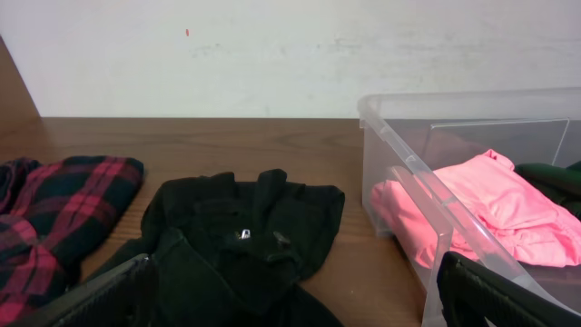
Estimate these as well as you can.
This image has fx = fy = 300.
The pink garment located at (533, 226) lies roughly 28 cm from the fingertips.
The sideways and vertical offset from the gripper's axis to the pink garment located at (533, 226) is 22 cm to the right and 10 cm down.
